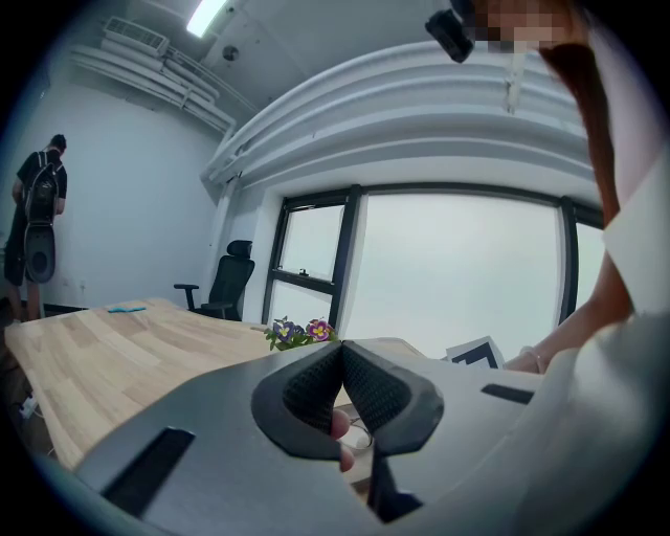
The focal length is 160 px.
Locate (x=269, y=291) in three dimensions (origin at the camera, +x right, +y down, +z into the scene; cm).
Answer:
(-77.2, 27.5, 169.1)

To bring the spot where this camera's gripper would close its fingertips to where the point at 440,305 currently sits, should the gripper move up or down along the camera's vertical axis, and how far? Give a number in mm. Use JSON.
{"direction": "down", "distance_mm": 205}

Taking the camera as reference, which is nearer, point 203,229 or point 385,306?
point 385,306

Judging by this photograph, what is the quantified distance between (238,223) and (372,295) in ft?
5.830

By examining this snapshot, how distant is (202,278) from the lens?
1.858m

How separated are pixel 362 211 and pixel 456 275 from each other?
34.15 inches

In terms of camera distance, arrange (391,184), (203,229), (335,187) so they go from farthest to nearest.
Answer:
(203,229), (335,187), (391,184)

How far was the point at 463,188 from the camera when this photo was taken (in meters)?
0.877

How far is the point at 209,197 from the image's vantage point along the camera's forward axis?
70.24 inches

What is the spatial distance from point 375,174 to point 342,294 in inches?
37.16

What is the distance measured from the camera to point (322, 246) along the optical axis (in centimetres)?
144.0

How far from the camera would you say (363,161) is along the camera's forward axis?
94.5 centimetres

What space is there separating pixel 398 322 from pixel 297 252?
1144mm

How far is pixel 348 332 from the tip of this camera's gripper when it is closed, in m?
1.257

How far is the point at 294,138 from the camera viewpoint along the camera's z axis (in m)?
0.970

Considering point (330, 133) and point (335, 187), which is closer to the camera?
point (330, 133)

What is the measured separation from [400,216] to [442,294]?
653mm

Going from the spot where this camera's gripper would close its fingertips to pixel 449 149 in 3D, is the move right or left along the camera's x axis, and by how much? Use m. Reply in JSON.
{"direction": "right", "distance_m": 0.640}

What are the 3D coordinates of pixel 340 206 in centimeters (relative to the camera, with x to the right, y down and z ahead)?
(2.5, -54.5, 136.6)

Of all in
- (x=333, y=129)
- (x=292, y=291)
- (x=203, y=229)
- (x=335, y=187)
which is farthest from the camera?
(x=203, y=229)

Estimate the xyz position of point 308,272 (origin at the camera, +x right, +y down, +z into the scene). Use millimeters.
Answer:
(-286, 53, 1504)

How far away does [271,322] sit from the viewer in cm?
171.5

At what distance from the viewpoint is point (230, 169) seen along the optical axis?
142.8 centimetres

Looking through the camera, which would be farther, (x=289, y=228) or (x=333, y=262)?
(x=289, y=228)

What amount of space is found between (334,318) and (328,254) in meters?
0.555

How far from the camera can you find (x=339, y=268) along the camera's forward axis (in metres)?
1.235

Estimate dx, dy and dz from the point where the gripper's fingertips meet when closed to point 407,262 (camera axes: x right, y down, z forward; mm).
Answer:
(499, -90, 985)
